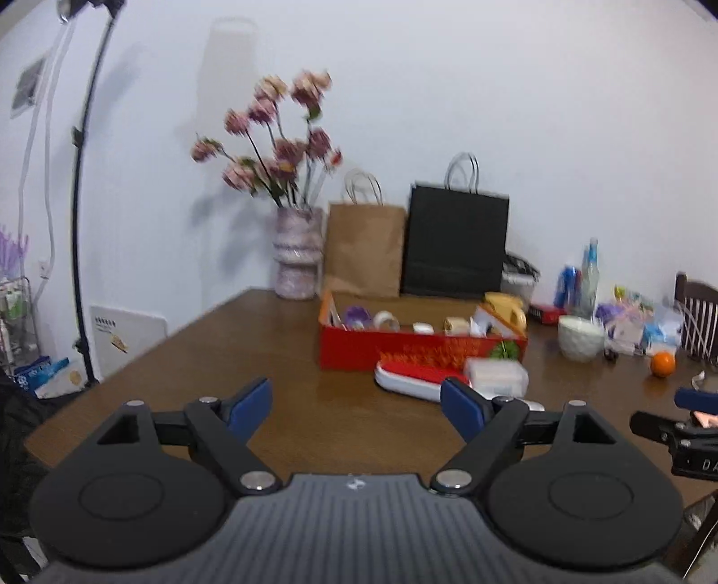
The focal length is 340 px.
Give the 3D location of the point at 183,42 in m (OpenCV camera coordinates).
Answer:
(-0.618, -0.911, 0.800)

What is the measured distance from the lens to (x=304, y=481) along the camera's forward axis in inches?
2.32

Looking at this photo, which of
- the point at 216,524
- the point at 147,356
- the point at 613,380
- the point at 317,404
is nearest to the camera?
the point at 216,524

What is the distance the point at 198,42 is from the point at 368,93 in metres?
0.653

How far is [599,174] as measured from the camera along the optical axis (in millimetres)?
814

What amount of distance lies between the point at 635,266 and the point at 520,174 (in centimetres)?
55.1

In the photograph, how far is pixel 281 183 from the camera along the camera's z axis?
0.794m

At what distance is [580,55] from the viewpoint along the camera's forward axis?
71.3 centimetres

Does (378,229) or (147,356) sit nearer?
(147,356)

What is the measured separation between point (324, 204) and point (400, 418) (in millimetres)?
689

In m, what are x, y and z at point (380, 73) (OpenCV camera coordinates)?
(0.065, -0.653, 0.812)

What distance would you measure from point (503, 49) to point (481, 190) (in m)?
0.493

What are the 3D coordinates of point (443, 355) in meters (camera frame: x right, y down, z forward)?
(0.128, 0.083, 0.484)

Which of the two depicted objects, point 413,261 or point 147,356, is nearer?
point 147,356

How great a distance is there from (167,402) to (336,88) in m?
0.897

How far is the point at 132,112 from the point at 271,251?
78.3 cm

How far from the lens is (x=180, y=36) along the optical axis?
0.794m

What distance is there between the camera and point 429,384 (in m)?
0.416

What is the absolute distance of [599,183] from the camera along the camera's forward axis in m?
0.822

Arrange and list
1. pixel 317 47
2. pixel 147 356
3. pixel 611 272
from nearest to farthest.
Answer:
1. pixel 147 356
2. pixel 317 47
3. pixel 611 272

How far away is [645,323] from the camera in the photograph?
62.6 cm

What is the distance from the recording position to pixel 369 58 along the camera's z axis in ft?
2.625
